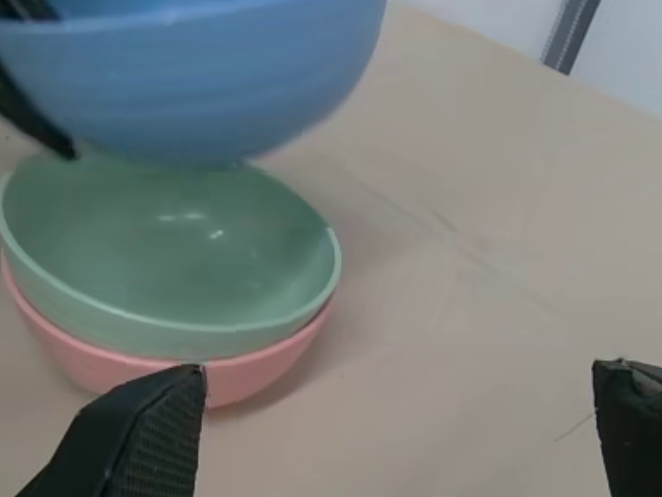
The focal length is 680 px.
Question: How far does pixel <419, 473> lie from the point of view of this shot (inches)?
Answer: 10.6in

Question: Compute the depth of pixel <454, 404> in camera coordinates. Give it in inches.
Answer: 12.1in

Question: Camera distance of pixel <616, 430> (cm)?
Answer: 8.9cm

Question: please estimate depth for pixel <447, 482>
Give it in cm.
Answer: 26.9cm

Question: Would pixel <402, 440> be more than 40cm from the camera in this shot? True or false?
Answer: false

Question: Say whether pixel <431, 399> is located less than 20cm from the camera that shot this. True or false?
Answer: false

